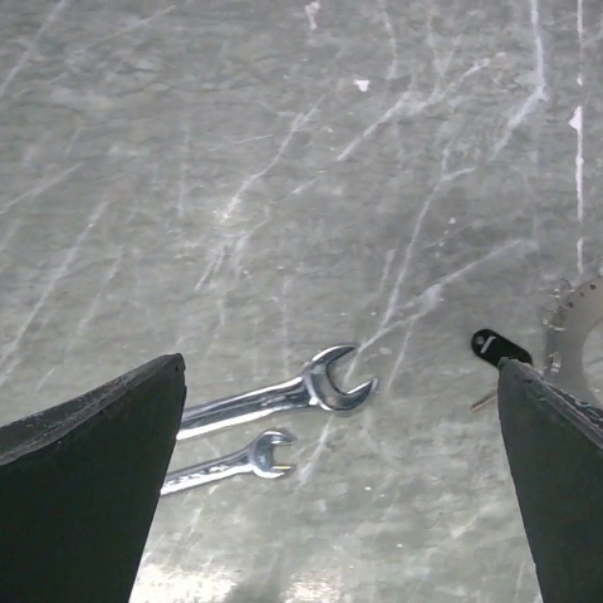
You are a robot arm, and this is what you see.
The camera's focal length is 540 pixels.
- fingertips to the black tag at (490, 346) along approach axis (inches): 5.9
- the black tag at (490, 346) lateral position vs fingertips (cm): 10.0 to the right
